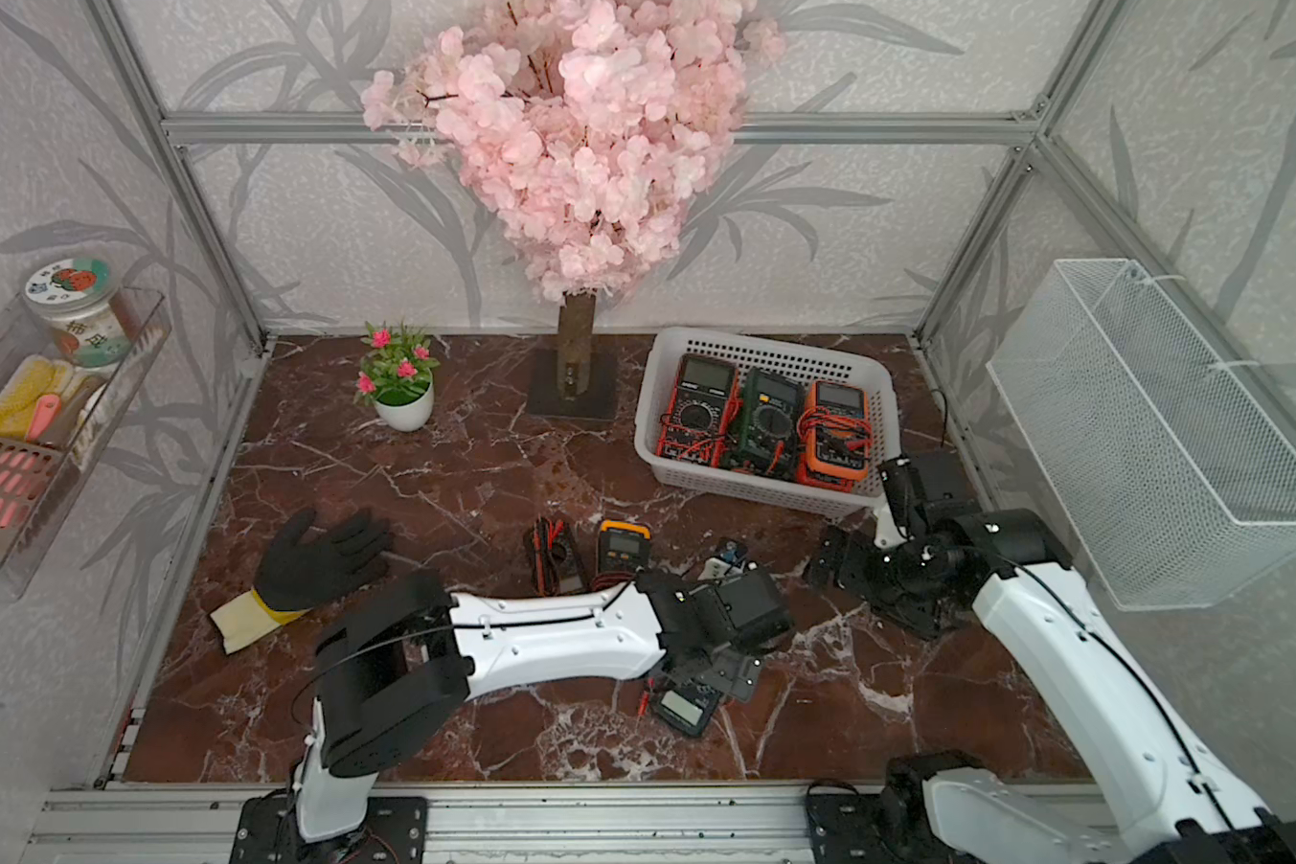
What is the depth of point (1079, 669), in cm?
46.7
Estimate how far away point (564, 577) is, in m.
0.91
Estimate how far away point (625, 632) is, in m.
0.54
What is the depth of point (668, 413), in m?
1.02
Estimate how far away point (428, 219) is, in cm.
109.7
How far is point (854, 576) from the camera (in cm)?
71.0
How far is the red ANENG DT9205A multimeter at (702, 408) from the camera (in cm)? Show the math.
Opposite edges: (666, 399), (739, 417)
Real size ≈ 10.7 cm
Size in the image = √((739 − 666)² + (417 − 399)²) = 75 px
Focal length ≈ 700 px
Distance = focal length × real size ÷ size in the image = 700 × 10.7 ÷ 75 = 99.9 cm
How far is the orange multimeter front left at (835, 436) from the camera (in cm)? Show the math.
Opposite edges: (797, 436), (873, 436)
Real size ≈ 10.1 cm
Size in the image = 873 − 797 = 76 px
Distance = focal length × real size ÷ size in the image = 700 × 10.1 ÷ 76 = 93.0 cm
